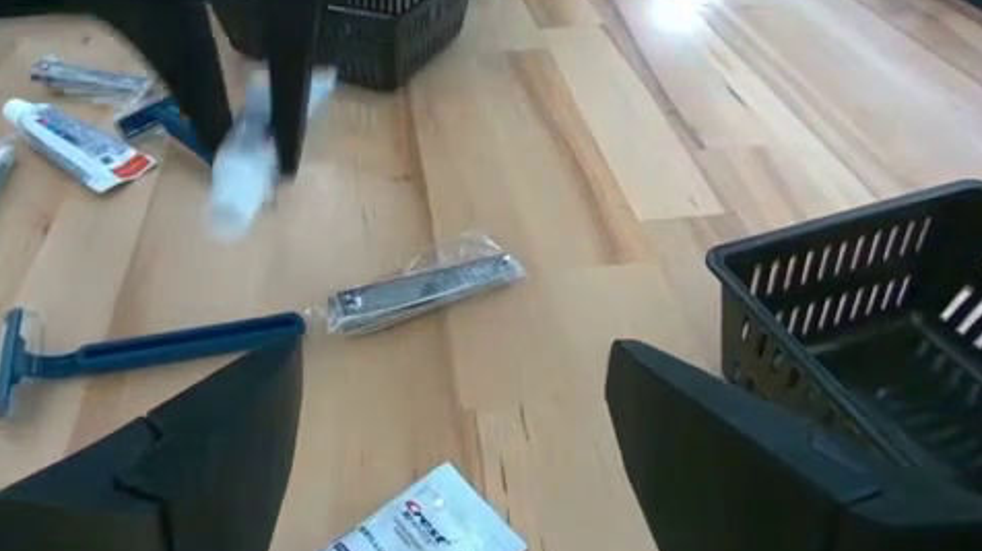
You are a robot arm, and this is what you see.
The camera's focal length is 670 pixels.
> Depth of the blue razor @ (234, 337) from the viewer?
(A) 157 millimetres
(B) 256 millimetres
B
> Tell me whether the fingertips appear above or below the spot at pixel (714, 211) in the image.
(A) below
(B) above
A
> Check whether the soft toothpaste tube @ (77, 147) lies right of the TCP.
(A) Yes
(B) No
B
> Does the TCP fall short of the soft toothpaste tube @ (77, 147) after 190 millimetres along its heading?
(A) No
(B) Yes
B
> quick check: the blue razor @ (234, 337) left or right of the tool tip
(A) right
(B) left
B
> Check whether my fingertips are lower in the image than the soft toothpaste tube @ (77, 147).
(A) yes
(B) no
A
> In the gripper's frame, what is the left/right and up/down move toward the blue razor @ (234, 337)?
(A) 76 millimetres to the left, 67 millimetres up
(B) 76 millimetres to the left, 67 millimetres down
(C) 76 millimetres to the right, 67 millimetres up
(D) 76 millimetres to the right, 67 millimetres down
B
